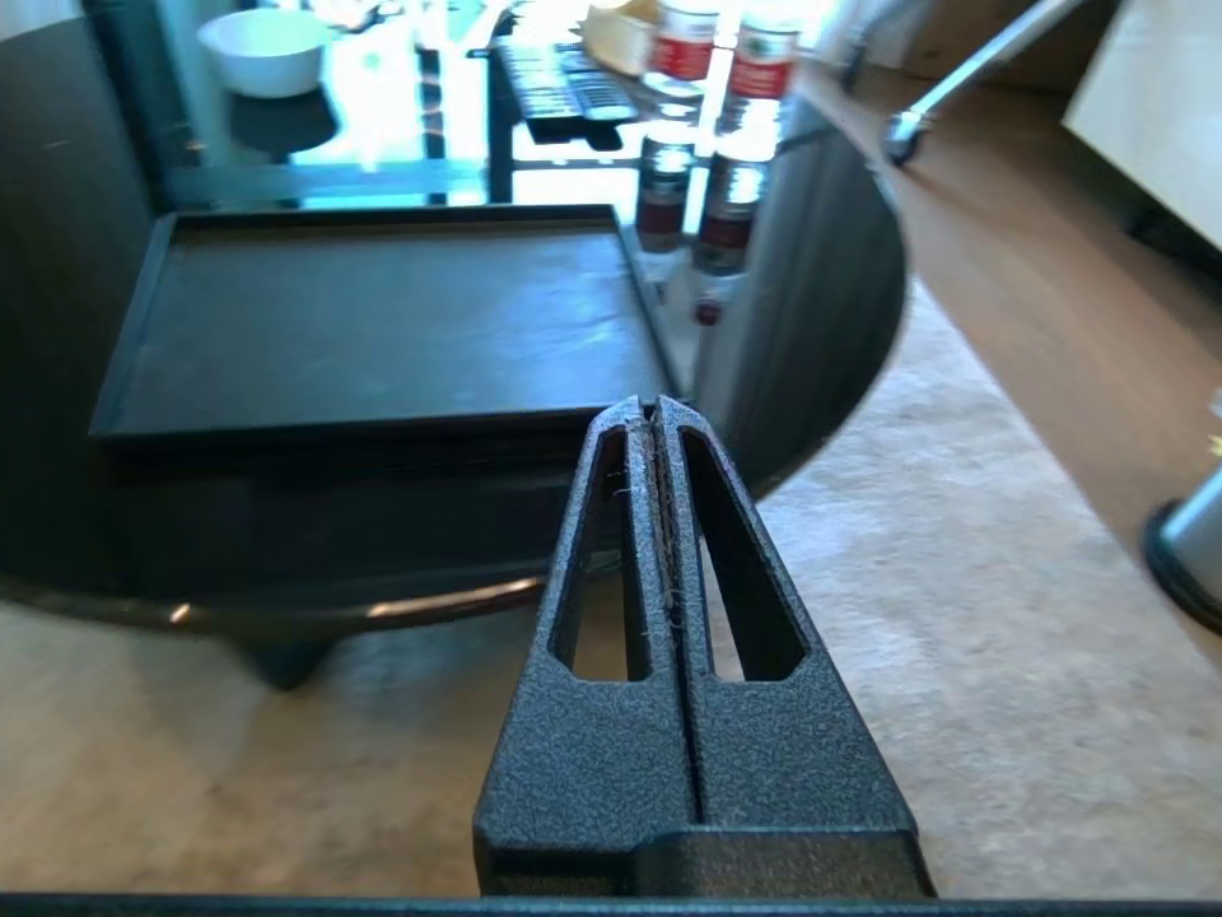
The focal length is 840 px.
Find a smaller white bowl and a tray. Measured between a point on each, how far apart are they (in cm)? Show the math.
Smaller white bowl: pixel (267, 42), depth ≈ 82.4 cm
Tray: pixel (438, 322), depth ≈ 57.0 cm
Gap in the image plane ≈ 38.7 cm
Depth gap = 82.4 - 57.0 = 25.4 cm
Distance = √(gap in the image plane² + depth gap²) = √(38.7² + 25.4²) = 46.3 cm
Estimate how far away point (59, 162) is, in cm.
67.6
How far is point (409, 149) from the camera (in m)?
0.75
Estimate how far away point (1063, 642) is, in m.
0.95
